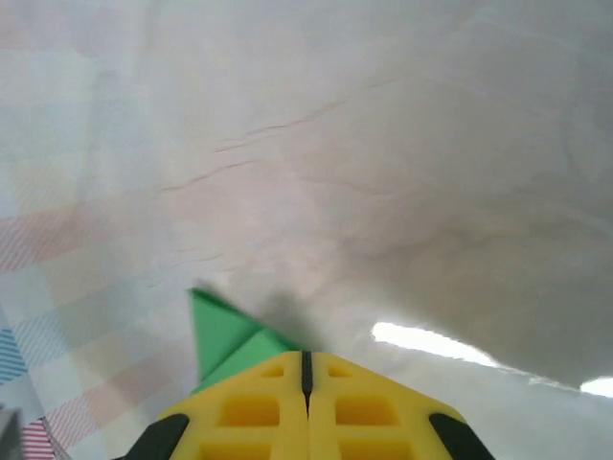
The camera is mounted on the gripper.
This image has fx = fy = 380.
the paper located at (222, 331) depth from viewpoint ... 16.3 centimetres
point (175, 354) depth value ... 20.7 centimetres
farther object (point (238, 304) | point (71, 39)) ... Point (71, 39)
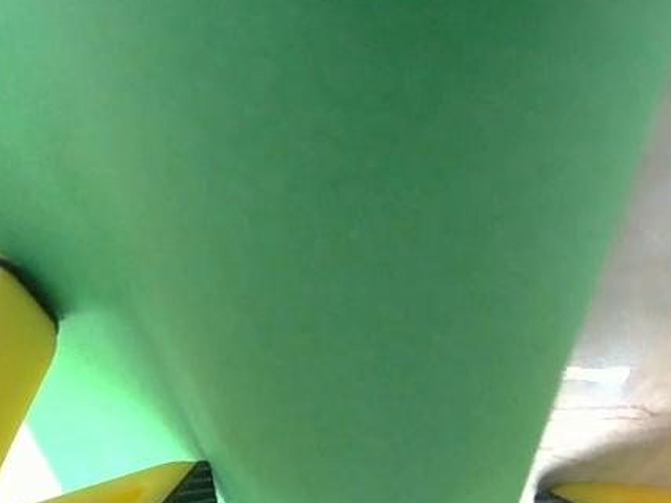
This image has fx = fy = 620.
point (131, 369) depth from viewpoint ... 9.2 centimetres
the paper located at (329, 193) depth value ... 5.9 centimetres
